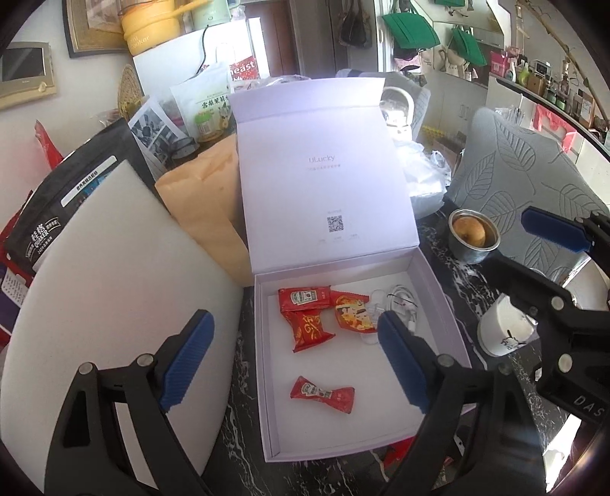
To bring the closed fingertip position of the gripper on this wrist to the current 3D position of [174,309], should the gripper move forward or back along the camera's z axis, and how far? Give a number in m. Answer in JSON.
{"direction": "forward", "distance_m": 0.076}

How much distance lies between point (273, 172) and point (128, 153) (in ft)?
0.614

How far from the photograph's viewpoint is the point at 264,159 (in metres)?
0.303

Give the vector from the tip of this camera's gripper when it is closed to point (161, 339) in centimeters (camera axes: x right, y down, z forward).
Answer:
(-12.5, 5.3, 4.7)

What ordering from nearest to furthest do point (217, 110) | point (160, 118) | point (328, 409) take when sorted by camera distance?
1. point (328, 409)
2. point (160, 118)
3. point (217, 110)

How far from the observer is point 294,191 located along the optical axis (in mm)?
296

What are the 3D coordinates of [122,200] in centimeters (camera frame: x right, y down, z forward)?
(-16.1, -4.2, 17.0)

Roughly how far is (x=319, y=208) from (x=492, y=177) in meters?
0.454

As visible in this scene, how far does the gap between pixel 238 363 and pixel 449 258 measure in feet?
1.192

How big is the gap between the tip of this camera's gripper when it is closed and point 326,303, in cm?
18.2

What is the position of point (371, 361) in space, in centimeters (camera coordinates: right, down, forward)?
(9.2, 14.2, 25.0)

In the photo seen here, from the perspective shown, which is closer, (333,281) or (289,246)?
(289,246)

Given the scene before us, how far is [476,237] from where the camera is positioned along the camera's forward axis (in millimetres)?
288

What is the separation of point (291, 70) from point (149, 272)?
13.335 ft

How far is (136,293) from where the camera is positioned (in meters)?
0.166

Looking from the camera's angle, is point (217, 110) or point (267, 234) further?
point (217, 110)

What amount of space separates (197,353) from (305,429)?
0.205m

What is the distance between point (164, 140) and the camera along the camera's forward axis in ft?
1.522

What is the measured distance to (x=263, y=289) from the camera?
307mm

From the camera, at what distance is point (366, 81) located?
0.262 m

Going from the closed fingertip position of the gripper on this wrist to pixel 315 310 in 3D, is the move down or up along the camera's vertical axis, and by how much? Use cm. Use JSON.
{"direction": "down", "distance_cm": 4.9}

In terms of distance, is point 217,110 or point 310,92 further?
point 217,110

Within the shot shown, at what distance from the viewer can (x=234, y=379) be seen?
0.841 ft

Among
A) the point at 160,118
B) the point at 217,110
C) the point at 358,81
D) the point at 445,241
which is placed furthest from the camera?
the point at 217,110

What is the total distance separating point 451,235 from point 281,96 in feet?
1.087

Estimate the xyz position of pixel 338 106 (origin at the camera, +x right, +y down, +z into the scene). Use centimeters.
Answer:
(6.4, -21.0, 30.6)

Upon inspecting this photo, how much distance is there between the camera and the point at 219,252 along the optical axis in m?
0.288
